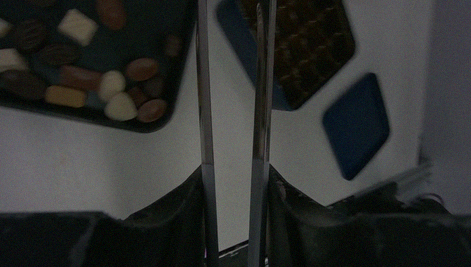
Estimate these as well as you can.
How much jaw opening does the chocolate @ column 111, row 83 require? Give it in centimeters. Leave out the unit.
3.4
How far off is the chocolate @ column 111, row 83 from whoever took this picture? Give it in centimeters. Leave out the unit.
27.1
